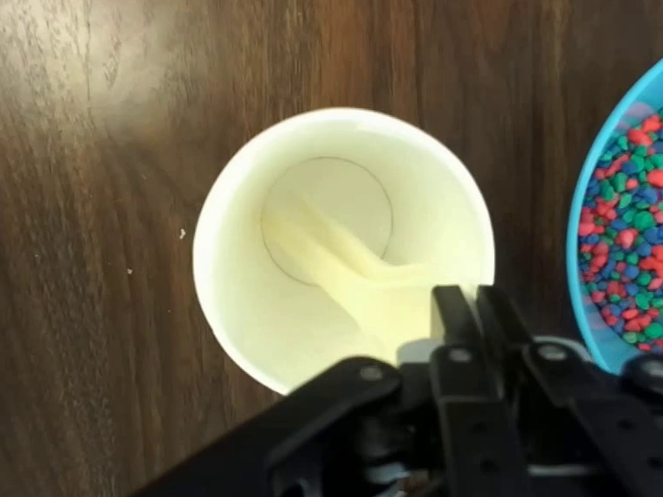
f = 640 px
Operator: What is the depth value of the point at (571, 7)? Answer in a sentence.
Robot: Seen from the camera, the point at (571, 7) lies at a depth of 0.293 m.
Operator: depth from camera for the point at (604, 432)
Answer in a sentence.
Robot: The point at (604, 432) lies at roughly 0.094 m from the camera.
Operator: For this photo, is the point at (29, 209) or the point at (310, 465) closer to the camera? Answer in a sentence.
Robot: In this photo, of the point at (29, 209) and the point at (310, 465), the one closer to the camera is the point at (310, 465).
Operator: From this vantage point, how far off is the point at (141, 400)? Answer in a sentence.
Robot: The distance from the camera to the point at (141, 400) comes out to 0.312 m.
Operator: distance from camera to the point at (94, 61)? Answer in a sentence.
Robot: The z-distance from the camera to the point at (94, 61) is 0.288 m.
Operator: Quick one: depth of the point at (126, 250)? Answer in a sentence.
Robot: The z-distance from the camera to the point at (126, 250) is 0.301 m.
